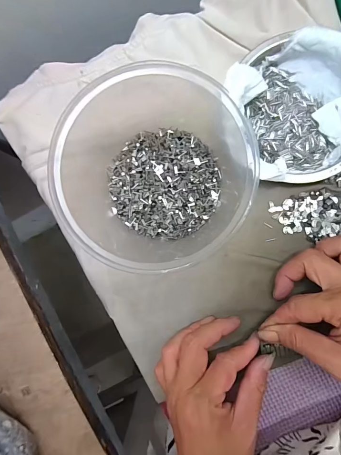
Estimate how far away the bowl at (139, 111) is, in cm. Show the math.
Endpoints: (47, 166), (259, 166)
Physical size ≈ 16.6 cm
Size in pixels = 259 - 47 = 212 px
Focal length ≈ 280 px
Distance from the camera = focal length · physical size / size in pixels = 280 · 16.6 / 212 = 21.9 cm
